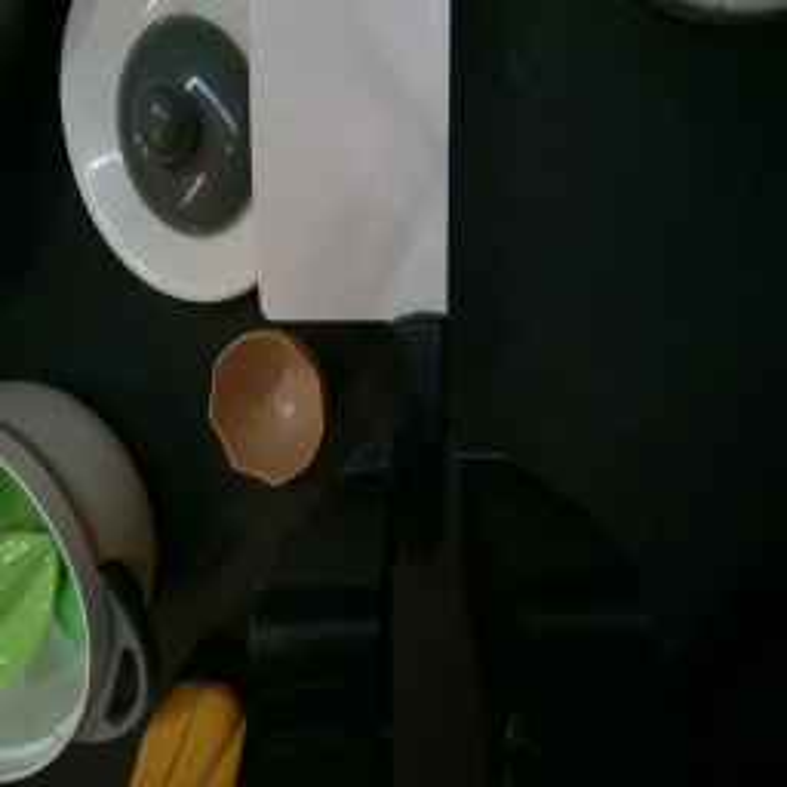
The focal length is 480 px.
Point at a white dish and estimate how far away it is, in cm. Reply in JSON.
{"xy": [99, 35], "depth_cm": 18.2}
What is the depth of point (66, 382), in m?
0.22
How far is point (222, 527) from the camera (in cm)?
22.5
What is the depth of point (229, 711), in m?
0.22
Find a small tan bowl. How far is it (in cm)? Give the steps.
Location: (268, 385)
Edge pixels: (210, 407), (324, 407)
Apparent size = 324 - 210 = 114 px
True size ≈ 4.3 cm
Depth = focal length * true size / apparent size = 480 * 4.3 / 114 = 18.1 cm
